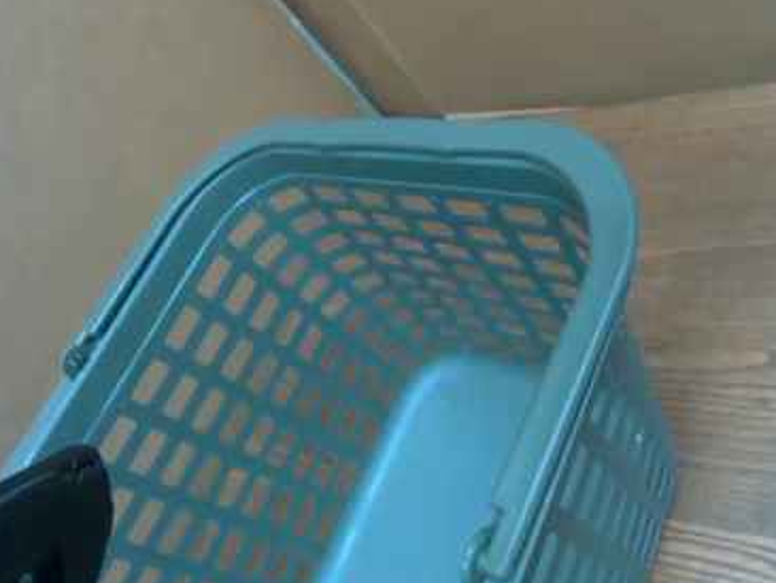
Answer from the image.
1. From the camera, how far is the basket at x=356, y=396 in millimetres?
528 mm
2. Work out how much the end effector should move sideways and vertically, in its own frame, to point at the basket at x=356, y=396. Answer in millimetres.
left: 79 mm, then down: 268 mm
